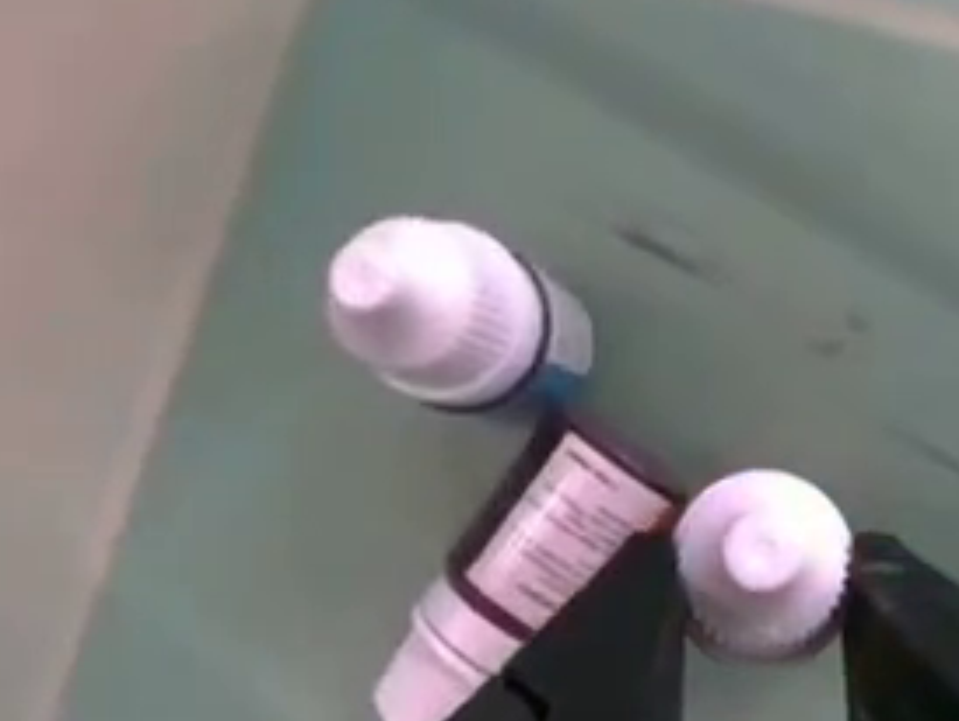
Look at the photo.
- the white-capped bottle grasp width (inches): 0.6
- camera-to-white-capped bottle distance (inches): 3.7
